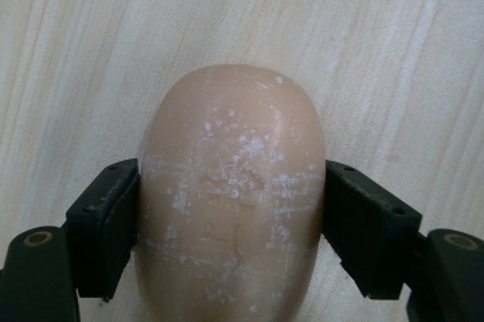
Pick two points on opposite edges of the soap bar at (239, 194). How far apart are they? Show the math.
Real span ≈ 5.0 cm
Endpoints: (140, 190), (320, 198)
Span in the image = √((320 − 140)² + (198 − 190)²) = 180 px
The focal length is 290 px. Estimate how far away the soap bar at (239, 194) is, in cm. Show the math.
Depth = focal length × real span ÷ span in the image = 290 × 5.0 ÷ 180 = 8.1 cm
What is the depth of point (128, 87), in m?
0.113
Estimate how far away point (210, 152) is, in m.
0.074
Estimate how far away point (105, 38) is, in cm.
11.3
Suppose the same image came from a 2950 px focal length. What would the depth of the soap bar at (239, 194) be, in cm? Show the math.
Depth = focal length × real span ÷ span in the image = 2950 × 5.0 ÷ 180 = 81.9 cm
